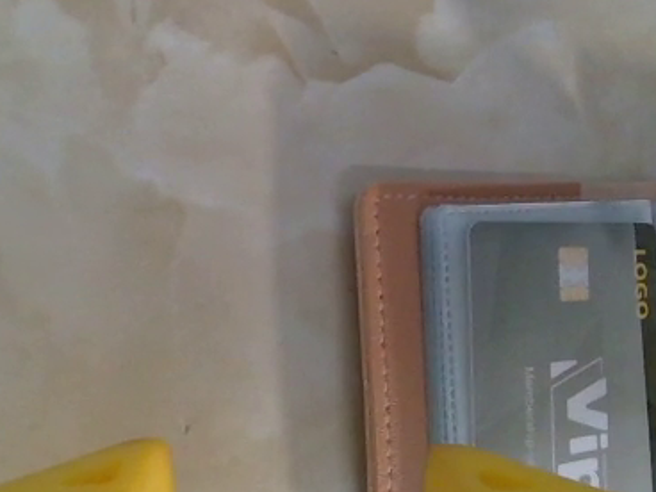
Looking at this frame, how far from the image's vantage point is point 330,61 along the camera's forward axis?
0.442 ft

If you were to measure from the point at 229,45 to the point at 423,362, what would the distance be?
68 millimetres

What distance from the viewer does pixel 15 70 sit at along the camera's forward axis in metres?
0.109

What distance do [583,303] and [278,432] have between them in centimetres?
6.9

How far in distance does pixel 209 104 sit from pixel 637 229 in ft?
0.322

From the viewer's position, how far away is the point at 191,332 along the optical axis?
12.1 centimetres

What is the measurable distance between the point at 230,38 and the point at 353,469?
3.29 inches

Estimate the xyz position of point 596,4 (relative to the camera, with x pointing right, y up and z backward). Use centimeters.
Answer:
(6.4, 5.8, -16.8)

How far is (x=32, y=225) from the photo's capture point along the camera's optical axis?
110 mm

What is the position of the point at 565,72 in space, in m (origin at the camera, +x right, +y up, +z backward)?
(0.055, 0.040, -0.162)

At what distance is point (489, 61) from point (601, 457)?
0.285ft

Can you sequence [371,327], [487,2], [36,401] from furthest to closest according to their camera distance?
[487,2] → [371,327] → [36,401]

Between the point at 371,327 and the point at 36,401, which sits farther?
the point at 371,327

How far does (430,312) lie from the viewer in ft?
0.432

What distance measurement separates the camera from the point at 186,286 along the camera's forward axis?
12.1 cm

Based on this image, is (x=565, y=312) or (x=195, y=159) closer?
(x=195, y=159)

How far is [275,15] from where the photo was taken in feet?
0.425

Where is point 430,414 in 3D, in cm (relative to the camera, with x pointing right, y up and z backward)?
(1.9, -3.1, -13.2)

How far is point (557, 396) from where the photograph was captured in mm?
144

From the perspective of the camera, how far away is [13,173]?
10.8 centimetres

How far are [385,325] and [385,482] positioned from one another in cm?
2.9

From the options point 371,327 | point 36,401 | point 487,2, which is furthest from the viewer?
point 487,2
